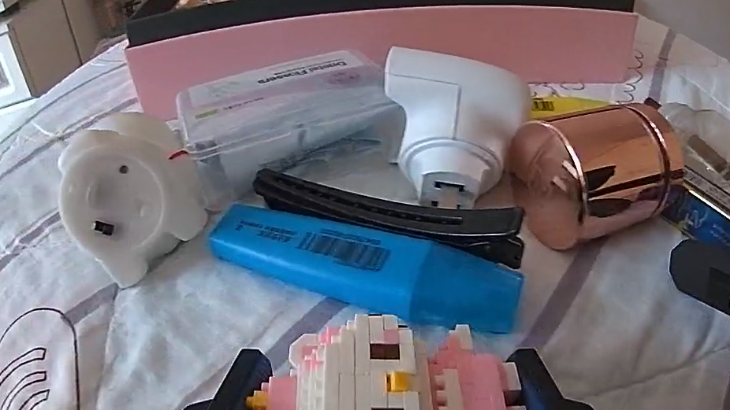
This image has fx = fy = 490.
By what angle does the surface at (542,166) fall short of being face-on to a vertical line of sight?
86°

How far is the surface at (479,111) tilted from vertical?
49°

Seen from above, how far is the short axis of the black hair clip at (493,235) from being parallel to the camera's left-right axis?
65°

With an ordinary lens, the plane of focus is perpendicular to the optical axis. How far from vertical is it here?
40°

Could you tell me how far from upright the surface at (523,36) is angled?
1°

